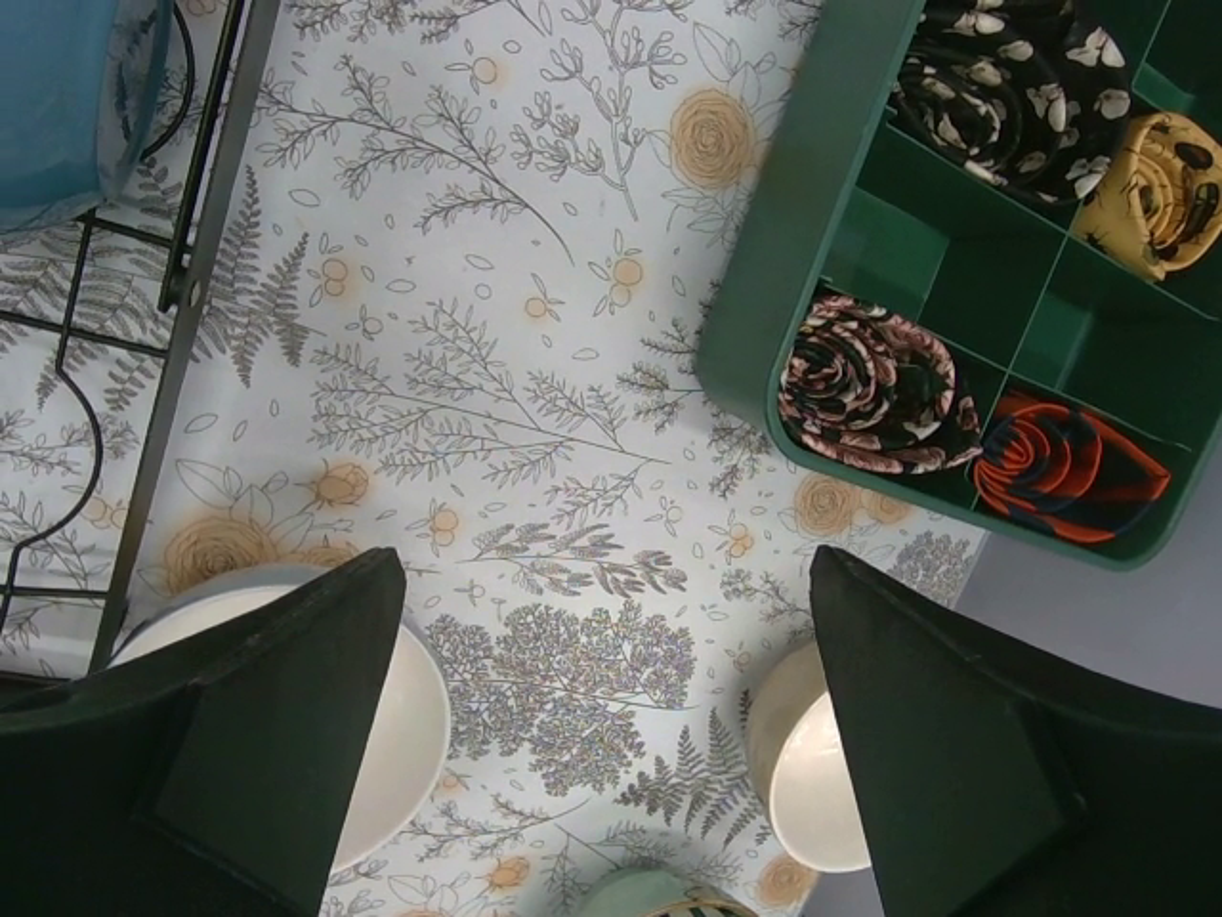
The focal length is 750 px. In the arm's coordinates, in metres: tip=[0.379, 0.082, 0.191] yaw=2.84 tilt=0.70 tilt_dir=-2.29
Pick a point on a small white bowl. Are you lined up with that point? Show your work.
Small white bowl: pixel (821, 784)
Where the gripper would land if lowered vertically: (471, 417)
Error right in the picture ≈ 0.173 m
Error up in the picture ≈ -0.205 m
Picture right, in the arm's axes = (cos(yaw), sin(yaw)) = (cos(2.84), sin(2.84)) = (-0.955, 0.297)
Picture up, in the arm's axes = (-sin(yaw), cos(yaw)) = (-0.297, -0.955)
Move = error right · picture right + error up · picture up = 0.173 · (-0.955, 0.297) + (-0.205) · (-0.297, -0.955) = (-0.104, 0.247) m
New position = tip + move = (0.379, 0.082) + (-0.104, 0.247) = (0.275, 0.329) m
Length of the move = √((-0.104)² + 0.247²) = 0.268 m
Lined up (within 0.02 m)? 0.268 ≥ 0.02, so no
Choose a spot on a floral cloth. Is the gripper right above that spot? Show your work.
Floral cloth: pixel (1012, 86)
Where the gripper would land if lowered vertically: (471, 417)
Error right in the picture ≈ 0.215 m
Error up in the picture ≈ 0.132 m
Picture right, in the arm's axes = (cos(yaw), sin(yaw)) = (cos(2.84), sin(2.84)) = (-0.955, 0.297)
Picture up, in the arm's axes = (-sin(yaw), cos(yaw)) = (-0.297, -0.955)
Move = error right · picture right + error up · picture up = 0.215 · (-0.955, 0.297) + 0.132 · (-0.297, -0.955) = (-0.245, -0.062) m
New position = tip + move = (0.379, 0.082) + (-0.245, -0.062) = (0.134, 0.020) m
Length of the move = √((-0.245)² + (-0.062)²) = 0.253 m
Lined up (within 0.02 m)? 0.253 ≥ 0.02, so no
